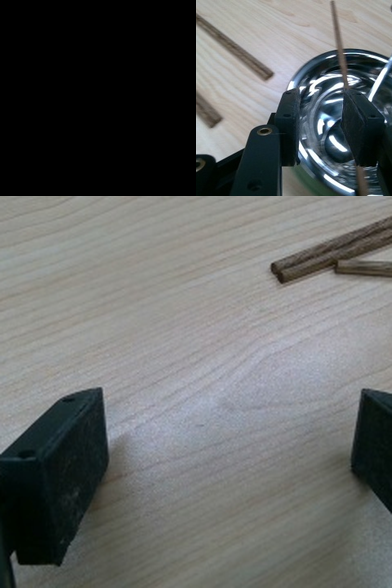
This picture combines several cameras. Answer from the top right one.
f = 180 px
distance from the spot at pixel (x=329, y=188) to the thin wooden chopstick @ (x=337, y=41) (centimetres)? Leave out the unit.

19.6

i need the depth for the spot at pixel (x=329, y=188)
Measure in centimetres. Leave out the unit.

12.0

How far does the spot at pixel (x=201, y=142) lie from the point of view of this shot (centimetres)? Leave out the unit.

18.2

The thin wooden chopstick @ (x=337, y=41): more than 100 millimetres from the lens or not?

Yes

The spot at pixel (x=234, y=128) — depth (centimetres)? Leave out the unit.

18.9

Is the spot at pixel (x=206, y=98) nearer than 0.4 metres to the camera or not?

Yes

